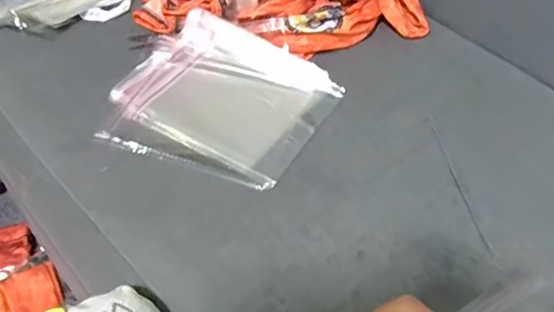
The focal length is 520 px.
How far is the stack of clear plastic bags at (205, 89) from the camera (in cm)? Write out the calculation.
Endpoints: (135, 67), (302, 149)
True size ≈ 19.2 cm
Apparent size = √((302 − 135)² + (149 − 67)²) = 186 px
Depth = focal length × true size / apparent size = 520 × 19.2 / 186 = 53.7 cm
